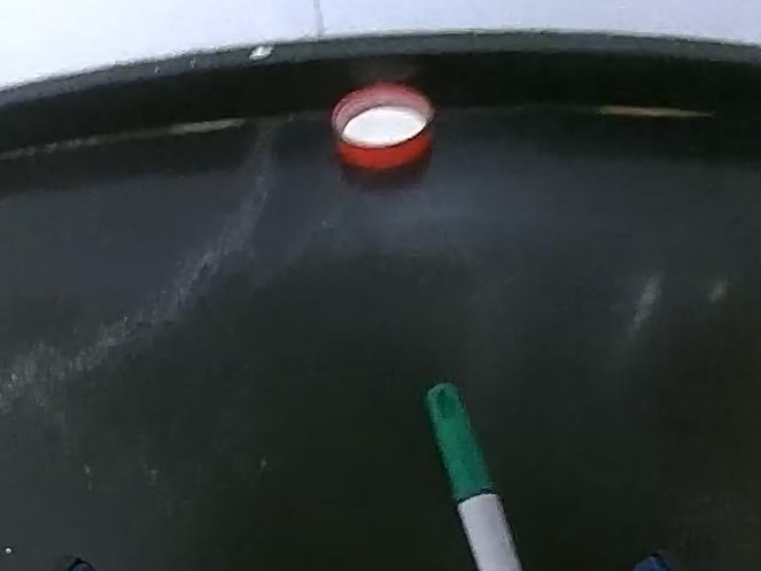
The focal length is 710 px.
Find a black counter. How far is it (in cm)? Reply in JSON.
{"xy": [127, 427], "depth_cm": 28.4}
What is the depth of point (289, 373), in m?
0.290
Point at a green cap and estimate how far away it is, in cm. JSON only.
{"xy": [460, 445], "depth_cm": 26.2}
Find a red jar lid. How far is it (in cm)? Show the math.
Position in the image: (382, 128)
Opposite edges: (332, 128), (432, 128)
Size in the image = 432 - 332 = 100 px
Actual size ≈ 5.1 cm
Depth = focal length · actual size / size in the image = 710 · 5.1 / 100 = 36.2 cm
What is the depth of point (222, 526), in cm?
25.7
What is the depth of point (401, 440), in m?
0.269
